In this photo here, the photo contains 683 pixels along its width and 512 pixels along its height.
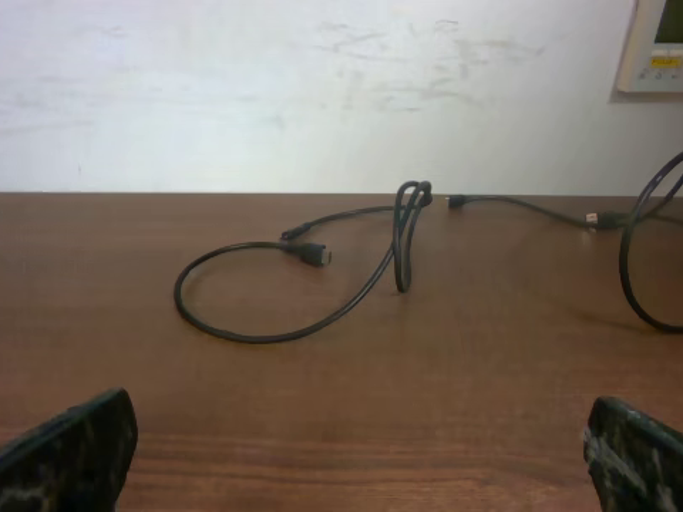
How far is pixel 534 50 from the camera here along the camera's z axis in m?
0.529

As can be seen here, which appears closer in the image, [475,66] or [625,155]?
[475,66]

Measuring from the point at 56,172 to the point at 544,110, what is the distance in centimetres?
63.6

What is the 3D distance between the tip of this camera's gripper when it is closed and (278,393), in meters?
0.243

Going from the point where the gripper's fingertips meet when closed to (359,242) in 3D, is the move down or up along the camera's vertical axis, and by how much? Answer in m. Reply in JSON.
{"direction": "up", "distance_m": 0.049}

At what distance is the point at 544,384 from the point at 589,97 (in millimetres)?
401

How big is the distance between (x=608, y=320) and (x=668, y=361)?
0.183 ft

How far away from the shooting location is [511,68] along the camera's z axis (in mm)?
540

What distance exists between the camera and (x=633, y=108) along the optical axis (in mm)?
558

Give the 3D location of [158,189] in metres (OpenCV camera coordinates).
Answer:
(-0.245, -0.089, 0.632)

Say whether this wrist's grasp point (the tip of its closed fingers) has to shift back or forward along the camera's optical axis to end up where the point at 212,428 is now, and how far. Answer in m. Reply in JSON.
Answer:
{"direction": "forward", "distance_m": 0.205}

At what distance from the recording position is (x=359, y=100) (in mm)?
564

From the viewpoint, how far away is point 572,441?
0.934 ft

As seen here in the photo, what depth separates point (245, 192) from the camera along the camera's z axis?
2.068ft

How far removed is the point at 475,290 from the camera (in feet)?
1.406

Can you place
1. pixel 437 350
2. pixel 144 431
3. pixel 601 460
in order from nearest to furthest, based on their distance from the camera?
pixel 601 460 → pixel 144 431 → pixel 437 350

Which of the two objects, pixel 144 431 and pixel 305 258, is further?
pixel 305 258

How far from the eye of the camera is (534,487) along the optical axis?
0.259 metres

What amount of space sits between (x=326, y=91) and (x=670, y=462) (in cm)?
54.8

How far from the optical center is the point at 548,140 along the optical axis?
0.582m

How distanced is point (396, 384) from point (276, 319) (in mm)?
122

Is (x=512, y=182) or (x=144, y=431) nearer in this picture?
(x=144, y=431)

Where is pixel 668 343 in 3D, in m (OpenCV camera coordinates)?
(0.267, 0.071, 0.362)

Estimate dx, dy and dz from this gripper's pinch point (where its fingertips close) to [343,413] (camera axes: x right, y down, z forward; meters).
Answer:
(-0.003, 0.071, 0.214)

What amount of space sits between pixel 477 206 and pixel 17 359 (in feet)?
1.645

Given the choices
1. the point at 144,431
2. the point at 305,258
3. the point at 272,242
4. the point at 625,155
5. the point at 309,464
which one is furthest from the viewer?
the point at 625,155

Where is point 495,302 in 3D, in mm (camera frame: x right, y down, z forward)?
(140, 42, 413)
